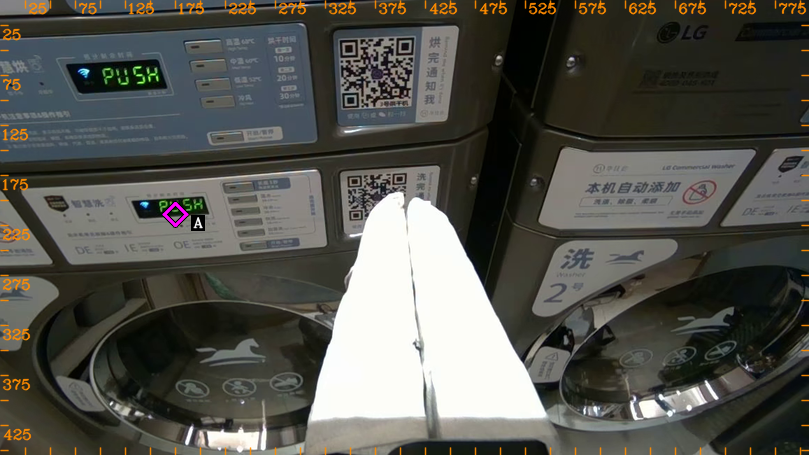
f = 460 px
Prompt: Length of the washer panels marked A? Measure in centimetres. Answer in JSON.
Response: {"value_cm": 29}

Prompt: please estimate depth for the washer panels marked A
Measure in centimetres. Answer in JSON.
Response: {"value_cm": 47}

